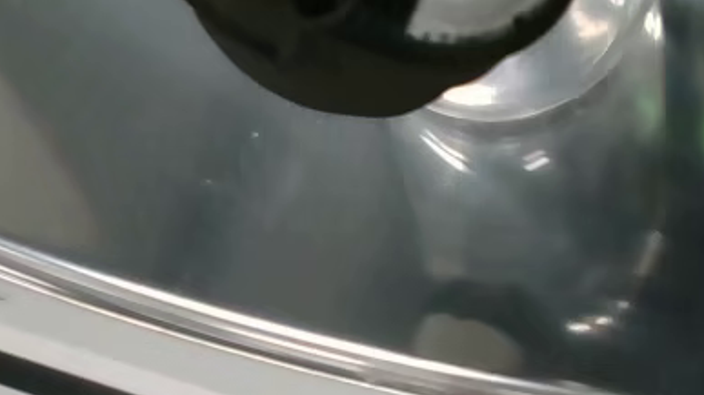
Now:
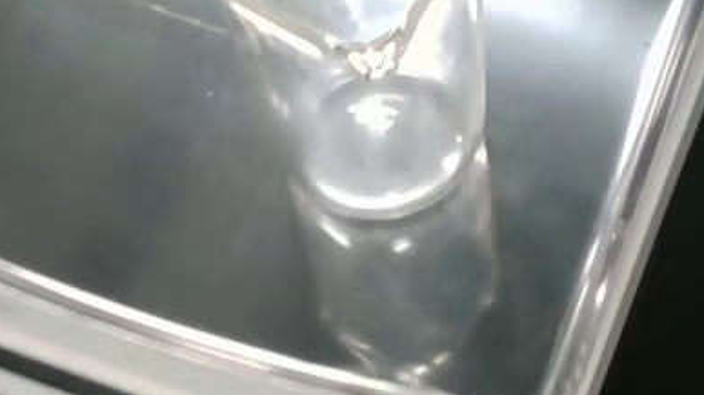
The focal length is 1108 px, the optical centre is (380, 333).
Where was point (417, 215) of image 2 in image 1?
[557, 113]
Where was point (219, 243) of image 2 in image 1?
[269, 184]
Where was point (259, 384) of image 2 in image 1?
[334, 383]
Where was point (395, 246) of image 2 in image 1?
[527, 162]
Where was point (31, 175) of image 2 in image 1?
[10, 110]
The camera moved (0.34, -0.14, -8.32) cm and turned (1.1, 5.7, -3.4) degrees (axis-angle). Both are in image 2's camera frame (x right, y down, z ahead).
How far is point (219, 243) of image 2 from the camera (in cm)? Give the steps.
Match in image 1: (269, 184)
Lens distortion: small
With the camera's turn undone = (269, 184) rotated by (-1.1, -5.7, 3.4) degrees = (165, 194)
Disparity in x = 165 − 219 = -54 px
Pixels from centre = 165 − 380 = -215 px
Depth = (focal length × move right − pixels from centre × move ahead) / disparity = (1108 × 0.34 − (-215) × (-8.32)) / (-54) = (376.72 − 1788.8) / (-54) = -1412.08 / (-54) = 26.1 cm
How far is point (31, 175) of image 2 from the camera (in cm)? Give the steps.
Match in image 1: (10, 110)
Lens distortion: small
With the camera's turn undone = (10, 110) rotated by (-1.1, -5.7, 3.4) degrees = (-101, 98)
Disparity in x = -101 − 31 = -132 px
Pixels from centre = -101 − 380 = -481 px
Depth = (focal length × move right − pixels from centre × move ahead) / disparity = (1108 × 0.34 − (-481) × (-8.32)) / (-132) = (376.72 − 4001.92) / (-132) = -3625.2 / (-132) = 27.5 cm
